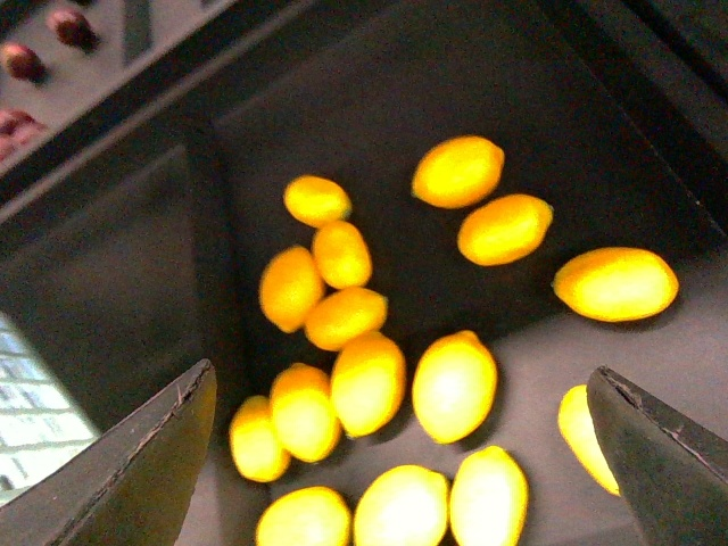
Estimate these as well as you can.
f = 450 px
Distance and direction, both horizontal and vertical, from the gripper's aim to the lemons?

6.2 centimeters right, 18.3 centimeters down

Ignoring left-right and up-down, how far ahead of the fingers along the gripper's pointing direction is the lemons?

19.1 centimeters

